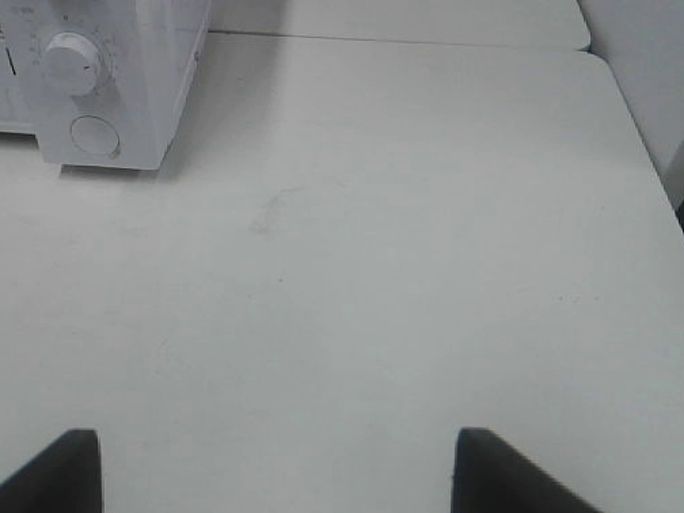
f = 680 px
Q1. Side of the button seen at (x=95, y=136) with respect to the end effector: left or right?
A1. left

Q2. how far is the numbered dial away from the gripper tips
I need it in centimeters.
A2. 39.3

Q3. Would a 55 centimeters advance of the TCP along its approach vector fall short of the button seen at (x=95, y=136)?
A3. No.

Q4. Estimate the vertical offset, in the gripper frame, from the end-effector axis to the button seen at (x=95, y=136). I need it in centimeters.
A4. up 0.6

